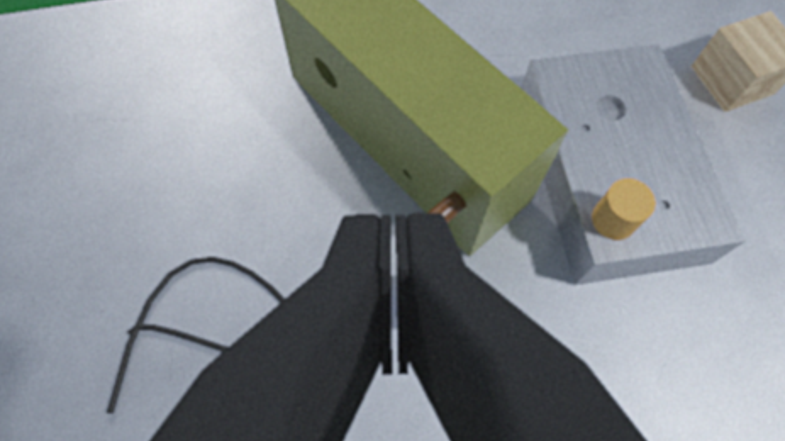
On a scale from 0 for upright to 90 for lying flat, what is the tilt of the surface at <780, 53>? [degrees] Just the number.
90
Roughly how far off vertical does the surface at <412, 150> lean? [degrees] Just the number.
0
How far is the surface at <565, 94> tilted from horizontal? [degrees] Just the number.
0
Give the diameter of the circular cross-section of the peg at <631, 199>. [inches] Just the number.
1.0
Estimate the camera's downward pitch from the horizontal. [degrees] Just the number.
68
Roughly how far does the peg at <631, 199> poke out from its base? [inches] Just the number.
1.2
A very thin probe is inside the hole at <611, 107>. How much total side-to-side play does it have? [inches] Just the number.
0.8
